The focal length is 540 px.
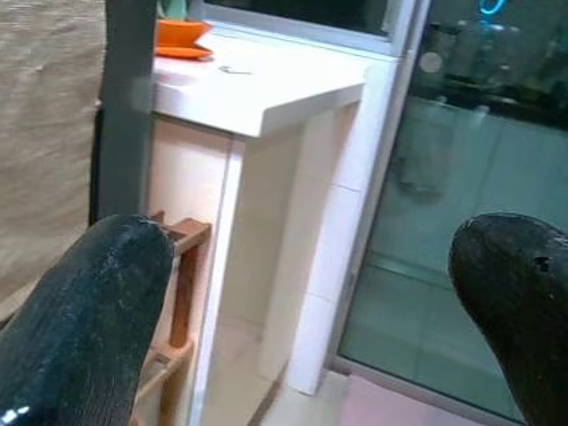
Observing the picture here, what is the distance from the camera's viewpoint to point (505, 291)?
0.274 ft

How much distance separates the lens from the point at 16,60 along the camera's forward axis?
32.8cm

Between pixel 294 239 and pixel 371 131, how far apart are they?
0.275 m

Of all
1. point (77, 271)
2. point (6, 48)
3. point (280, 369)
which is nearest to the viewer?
point (77, 271)

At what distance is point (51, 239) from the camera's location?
408 millimetres

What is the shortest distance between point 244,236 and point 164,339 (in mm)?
176

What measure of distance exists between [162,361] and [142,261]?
679 millimetres

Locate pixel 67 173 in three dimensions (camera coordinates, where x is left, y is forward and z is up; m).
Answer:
(0.164, 0.405, 0.030)

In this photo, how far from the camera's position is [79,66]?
382 mm

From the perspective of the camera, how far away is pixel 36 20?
0.334 m

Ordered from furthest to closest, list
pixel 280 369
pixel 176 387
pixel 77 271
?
pixel 280 369 → pixel 176 387 → pixel 77 271

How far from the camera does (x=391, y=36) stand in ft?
3.592

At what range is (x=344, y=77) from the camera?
1007mm

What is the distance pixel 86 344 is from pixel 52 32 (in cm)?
34.2

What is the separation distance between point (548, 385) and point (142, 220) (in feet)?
0.216

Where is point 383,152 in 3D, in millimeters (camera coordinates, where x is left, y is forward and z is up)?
(-208, 1133, 128)

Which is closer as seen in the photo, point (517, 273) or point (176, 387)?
point (517, 273)

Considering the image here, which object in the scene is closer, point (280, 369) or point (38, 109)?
point (38, 109)

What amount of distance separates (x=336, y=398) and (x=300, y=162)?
667 mm

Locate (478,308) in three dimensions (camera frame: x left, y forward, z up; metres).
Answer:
(-0.033, 0.093, -0.016)

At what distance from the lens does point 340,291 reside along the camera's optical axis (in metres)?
1.191

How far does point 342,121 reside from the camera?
1.037 meters
